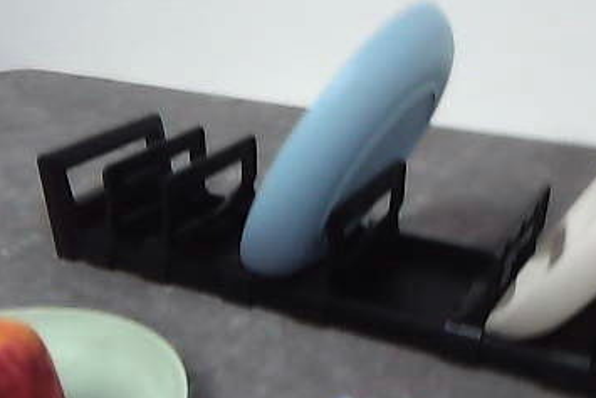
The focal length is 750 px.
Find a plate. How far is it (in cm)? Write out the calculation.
Pixel: (366, 121)
Opposite edges: (248, 269), (447, 21)
Size in the image = √((447 − 248)² + (269 − 21)²) = 318 px
True size ≈ 17.9 cm
Distance from the camera = focal length × true size ÷ size in the image = 750 × 17.9 ÷ 318 = 42.2 cm
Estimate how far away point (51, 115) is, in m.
0.85
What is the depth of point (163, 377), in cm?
39.7
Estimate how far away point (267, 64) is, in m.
0.88
